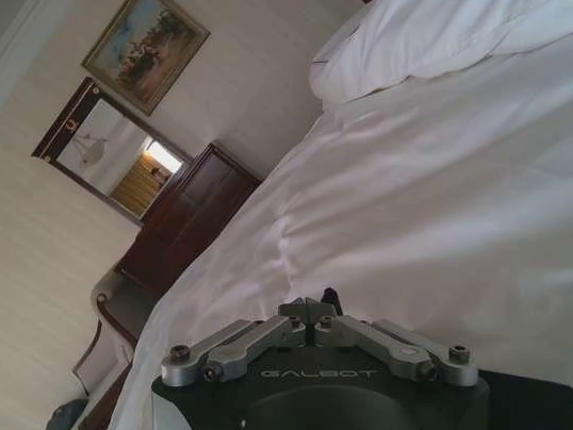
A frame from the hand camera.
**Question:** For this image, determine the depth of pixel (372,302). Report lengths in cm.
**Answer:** 39

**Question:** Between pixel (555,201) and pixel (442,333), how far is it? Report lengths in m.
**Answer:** 0.12

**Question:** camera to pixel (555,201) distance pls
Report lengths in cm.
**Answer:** 28

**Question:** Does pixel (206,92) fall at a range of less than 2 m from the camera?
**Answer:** no

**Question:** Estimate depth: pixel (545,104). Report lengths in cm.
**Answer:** 35

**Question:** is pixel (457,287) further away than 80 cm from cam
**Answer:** no

